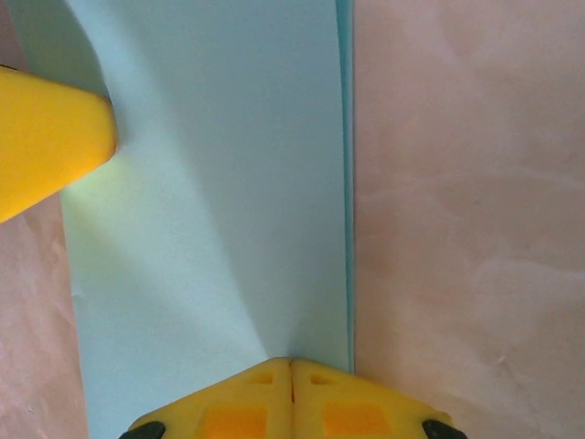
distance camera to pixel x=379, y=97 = 6.1cm
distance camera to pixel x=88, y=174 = 10.3cm
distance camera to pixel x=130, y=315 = 11.0cm
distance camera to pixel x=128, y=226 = 10.0cm
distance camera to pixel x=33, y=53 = 10.3cm
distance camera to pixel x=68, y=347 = 13.7cm
